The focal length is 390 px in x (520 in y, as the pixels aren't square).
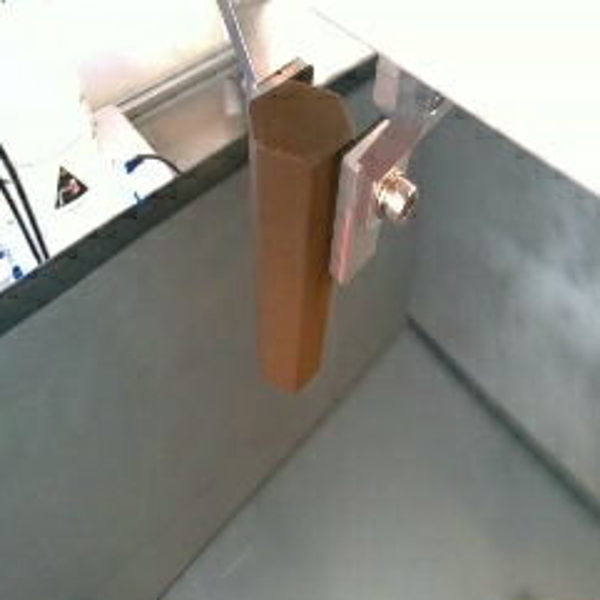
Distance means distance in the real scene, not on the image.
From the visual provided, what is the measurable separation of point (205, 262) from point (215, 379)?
7.9 cm

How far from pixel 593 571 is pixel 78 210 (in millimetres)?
579

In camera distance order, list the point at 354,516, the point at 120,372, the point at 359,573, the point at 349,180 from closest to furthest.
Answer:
the point at 349,180
the point at 120,372
the point at 359,573
the point at 354,516

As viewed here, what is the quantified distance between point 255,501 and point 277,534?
0.032 m

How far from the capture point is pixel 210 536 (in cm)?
35.4

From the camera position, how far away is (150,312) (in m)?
0.319

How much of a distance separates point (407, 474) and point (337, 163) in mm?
339

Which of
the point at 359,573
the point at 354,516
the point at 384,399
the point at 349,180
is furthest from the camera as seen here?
the point at 384,399

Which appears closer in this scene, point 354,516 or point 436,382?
point 354,516

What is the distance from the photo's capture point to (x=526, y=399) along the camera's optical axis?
411 mm

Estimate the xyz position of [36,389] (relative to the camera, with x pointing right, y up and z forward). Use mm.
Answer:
(-193, -49, 277)

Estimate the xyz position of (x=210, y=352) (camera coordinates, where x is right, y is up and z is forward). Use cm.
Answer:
(-8.0, -3.5, 34.7)

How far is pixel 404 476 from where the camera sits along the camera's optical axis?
396 millimetres

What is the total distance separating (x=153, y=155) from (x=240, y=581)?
442 millimetres

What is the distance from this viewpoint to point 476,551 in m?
0.365

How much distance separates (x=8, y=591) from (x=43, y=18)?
361 mm

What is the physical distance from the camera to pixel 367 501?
0.383m

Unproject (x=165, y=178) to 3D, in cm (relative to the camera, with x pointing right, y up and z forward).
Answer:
(-19.4, 13.2, 55.7)

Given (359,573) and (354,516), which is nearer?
(359,573)

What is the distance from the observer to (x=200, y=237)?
338 millimetres

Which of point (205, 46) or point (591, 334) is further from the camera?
point (205, 46)

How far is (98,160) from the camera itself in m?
0.434

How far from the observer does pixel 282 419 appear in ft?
1.277
